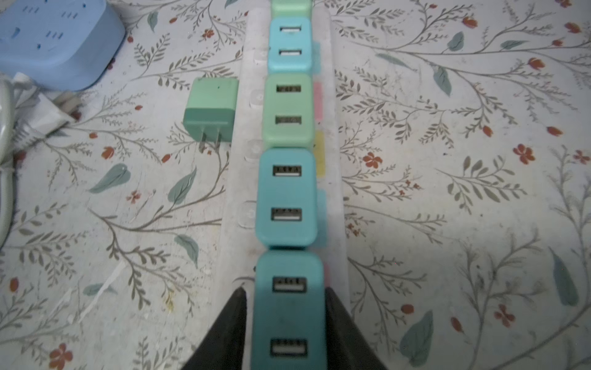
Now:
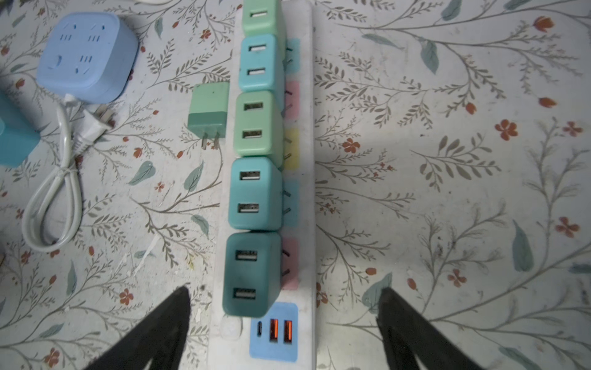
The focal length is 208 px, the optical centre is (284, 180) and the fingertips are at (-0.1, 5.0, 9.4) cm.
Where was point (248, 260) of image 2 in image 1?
[292, 292]
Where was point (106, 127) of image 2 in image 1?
[68, 119]
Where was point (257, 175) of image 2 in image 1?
[296, 171]
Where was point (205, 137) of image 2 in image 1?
[203, 138]
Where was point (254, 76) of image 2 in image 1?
[288, 57]
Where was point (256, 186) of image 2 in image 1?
[296, 185]
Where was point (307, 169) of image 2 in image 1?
[334, 178]
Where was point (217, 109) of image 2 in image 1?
[223, 105]
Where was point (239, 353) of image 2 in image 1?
out of view
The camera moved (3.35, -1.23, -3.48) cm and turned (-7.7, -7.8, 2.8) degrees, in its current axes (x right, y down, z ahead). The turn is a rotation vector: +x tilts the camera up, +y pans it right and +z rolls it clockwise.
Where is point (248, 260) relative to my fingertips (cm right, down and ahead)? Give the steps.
In image 1: (292, 292)
Lens distortion: small
Corrected for the turn = (292, 292) rotated by (7.7, 7.8, -2.8) degrees = (324, 258)
Shift in x = 324 - 248 = 76 px
Pixels from centre = 324 - 284 = 40 px
Depth = (focal length × move right - pixels from centre × move ahead) / shift = (208 × 3.35 - 40 × (-3.48)) / 76 = (696.8 - (-139.2)) / 76 = 836 / 76 = 11.0 cm
Right of the camera ≈ -1.9 cm
Down from the camera ≈ 4.0 cm
Offset = (right, down, depth) - fingertips = (-1.9, 4.0, 11.0) - (-0.1, 5.0, 9.4) = (-1.8, -1.0, 1.6) cm
Would closing now pinch that exact spot? no
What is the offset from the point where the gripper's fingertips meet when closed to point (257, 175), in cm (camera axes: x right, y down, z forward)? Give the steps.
In image 1: (296, 171)
Lens distortion: small
Corrected for the turn = (296, 171) rotated by (7.7, 7.8, -2.8) degrees = (324, 141)
Shift in x = 324 - 257 = 67 px
Pixels from centre = 324 - 284 = 40 px
Depth = (focal length × move right - pixels from centre × move ahead) / shift = (208 × 3.35 - 40 × (-3.48)) / 67 = (696.8 - (-139.2)) / 67 = 836 / 67 = 12.5 cm
Right of the camera = (x - centre x) × depth / focal length = (257 - 284) × 12.5 / 208 = -1.6 cm
Down from the camera = (y - centre y) × depth / focal length = (175 - 180) × 12.5 / 208 = -0.3 cm
Offset = (right, down, depth) - fingertips = (-1.6, -0.3, 12.5) - (-0.1, 5.0, 9.4) = (-1.5, -5.3, 3.1) cm
Would closing now pinch that exact spot? no
